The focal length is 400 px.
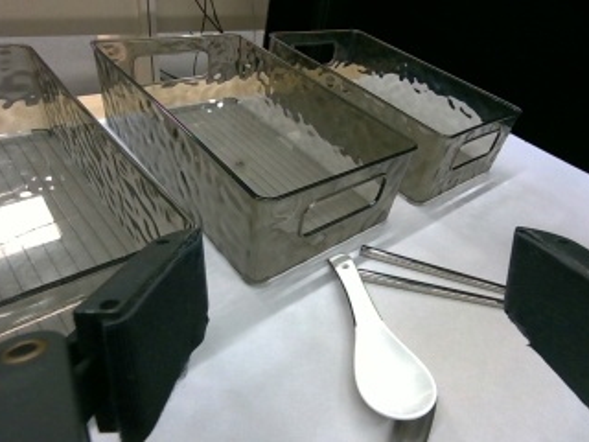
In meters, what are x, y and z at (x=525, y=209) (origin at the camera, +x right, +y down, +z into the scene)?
(0.244, -0.013, 0.402)

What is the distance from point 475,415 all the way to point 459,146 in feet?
0.73

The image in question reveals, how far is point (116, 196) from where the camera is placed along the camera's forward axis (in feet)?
0.92

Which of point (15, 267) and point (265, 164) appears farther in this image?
point (265, 164)

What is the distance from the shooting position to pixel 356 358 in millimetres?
234

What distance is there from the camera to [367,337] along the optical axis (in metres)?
0.24

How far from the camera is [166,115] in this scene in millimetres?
286

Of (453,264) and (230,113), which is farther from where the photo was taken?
(230,113)

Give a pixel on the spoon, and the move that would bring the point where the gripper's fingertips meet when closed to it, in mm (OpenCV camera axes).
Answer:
(387,356), offset (38, 75, 127)

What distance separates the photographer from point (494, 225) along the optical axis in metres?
0.37

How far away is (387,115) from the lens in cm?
36.5

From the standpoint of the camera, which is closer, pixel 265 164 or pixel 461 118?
pixel 265 164

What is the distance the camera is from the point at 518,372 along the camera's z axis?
24.9 cm

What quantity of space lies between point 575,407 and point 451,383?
81 millimetres

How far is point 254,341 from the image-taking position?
0.24 m

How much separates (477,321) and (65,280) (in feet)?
0.83

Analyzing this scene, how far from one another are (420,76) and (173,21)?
4.008 ft

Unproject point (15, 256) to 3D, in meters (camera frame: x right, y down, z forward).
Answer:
(-0.174, 0.023, 0.263)
